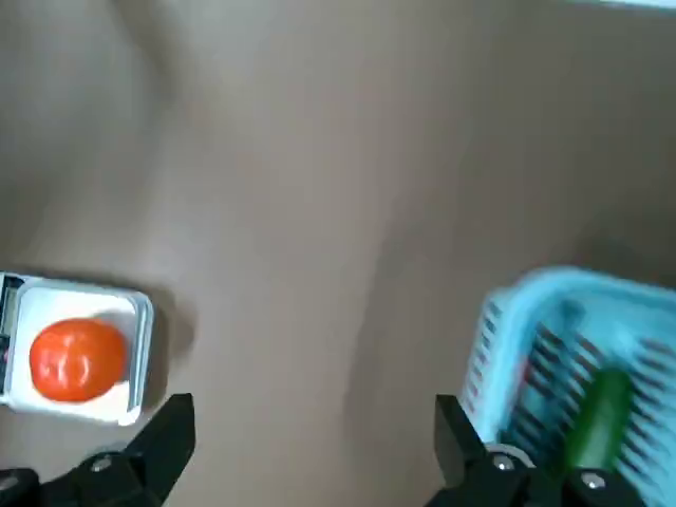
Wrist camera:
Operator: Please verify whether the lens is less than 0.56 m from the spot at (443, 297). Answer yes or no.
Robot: yes
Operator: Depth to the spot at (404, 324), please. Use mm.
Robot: 453 mm
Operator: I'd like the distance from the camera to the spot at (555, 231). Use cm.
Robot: 44.2 cm
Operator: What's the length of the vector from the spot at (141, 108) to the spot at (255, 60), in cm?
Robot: 14.7 cm
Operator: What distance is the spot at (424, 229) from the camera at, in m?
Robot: 0.453 m
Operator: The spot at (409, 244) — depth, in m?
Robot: 0.454 m
